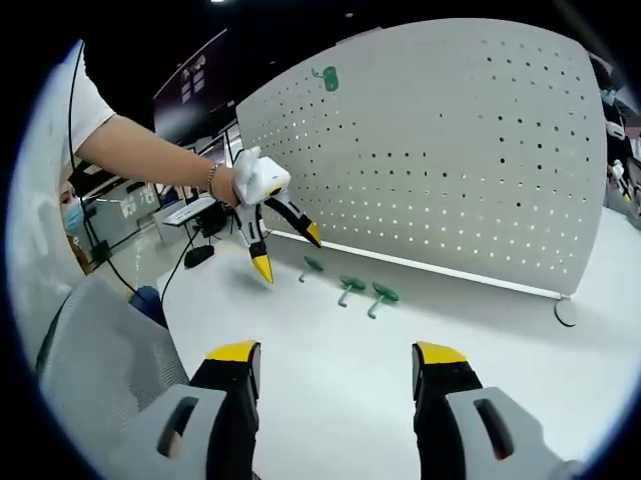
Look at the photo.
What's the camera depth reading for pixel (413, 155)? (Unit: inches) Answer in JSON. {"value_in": 9.8}
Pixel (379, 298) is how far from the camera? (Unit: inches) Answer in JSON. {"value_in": 11.3}
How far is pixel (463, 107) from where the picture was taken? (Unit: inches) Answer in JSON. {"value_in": 6.9}
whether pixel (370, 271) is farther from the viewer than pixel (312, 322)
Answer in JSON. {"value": true}
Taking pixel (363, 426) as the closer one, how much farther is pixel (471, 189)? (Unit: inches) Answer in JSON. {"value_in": 3.4}
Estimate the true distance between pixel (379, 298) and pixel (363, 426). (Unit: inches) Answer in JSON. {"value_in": 7.0}
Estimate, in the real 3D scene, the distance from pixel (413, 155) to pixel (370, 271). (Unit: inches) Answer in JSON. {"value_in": 7.6}
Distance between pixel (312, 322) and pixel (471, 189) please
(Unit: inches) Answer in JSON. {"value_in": 10.6}
